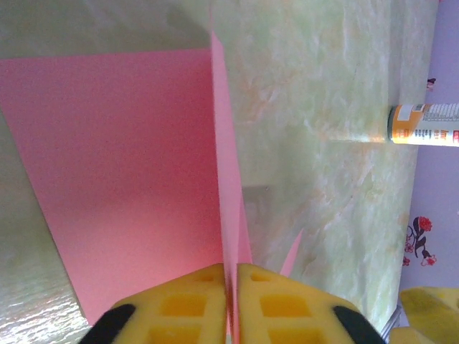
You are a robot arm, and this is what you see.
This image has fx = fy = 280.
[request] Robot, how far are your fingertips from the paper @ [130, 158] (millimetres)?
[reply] Estimated at 59 mm.
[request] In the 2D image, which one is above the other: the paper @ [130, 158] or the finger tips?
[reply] The paper @ [130, 158] appears above the finger tips in the 2D image.
